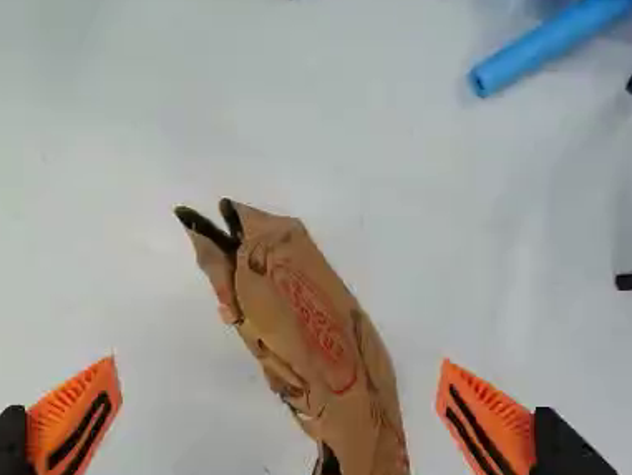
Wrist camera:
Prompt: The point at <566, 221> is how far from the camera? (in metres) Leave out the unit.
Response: 0.761

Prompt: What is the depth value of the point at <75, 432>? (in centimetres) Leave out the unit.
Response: 12.3

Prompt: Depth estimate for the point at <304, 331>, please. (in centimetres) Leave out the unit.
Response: 43.3

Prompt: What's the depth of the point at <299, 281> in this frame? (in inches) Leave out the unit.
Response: 20.0

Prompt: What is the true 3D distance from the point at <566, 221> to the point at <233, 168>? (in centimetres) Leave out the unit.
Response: 60.6

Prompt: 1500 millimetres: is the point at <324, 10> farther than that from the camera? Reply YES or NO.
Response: NO

